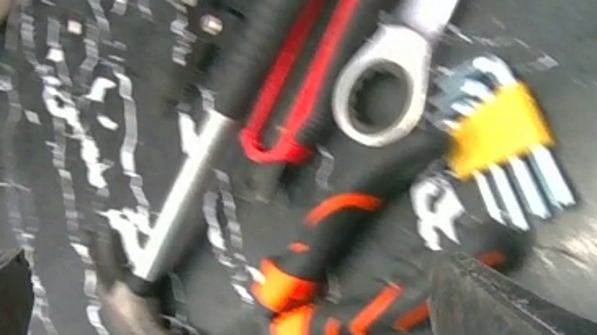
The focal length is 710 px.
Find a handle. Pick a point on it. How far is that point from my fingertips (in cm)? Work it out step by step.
Where the fingertips would meet: at (227, 264), depth ≈ 14.9 cm
Handle: at (295, 268), depth ≈ 26.6 cm
Forward = object depth - fingertip depth = 26.6 - 14.9 = 11.7 cm
Right of the fingertips ≈ 2.4 cm
Down from the fingertips ≈ 1.6 cm
Straight-line distance = √(forward² + right² + down²) = √(11.7² + 2.4² + 1.6²) = 12.1 cm
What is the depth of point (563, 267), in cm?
22.1
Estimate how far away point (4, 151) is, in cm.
43.6
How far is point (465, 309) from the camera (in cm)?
12.6
